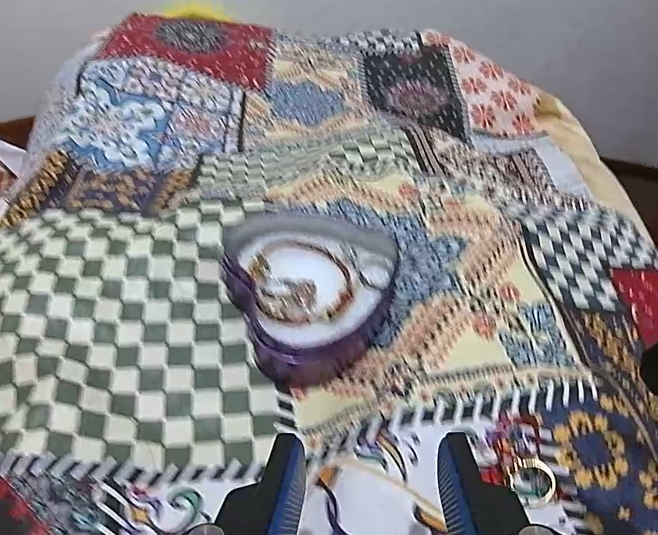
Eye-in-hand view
Input: Farther one, the surface at (1, 372) or the surface at (439, 248)?
Output: the surface at (439, 248)
Input: How far is it from the surface at (544, 298) over to the surface at (459, 239)?
Output: approximately 0.070m
Input: Say the depth of the surface at (90, 311).
Output: approximately 0.249m
Input: Camera-to-surface at (184, 5) range?
Output: approximately 1.203m
Input: Which is more close to camera, the surface at (582, 177) or the surface at (459, 239)?
Output: the surface at (459, 239)
Input: Estimate how far from the lens the surface at (544, 298) is.
Output: approximately 0.273m
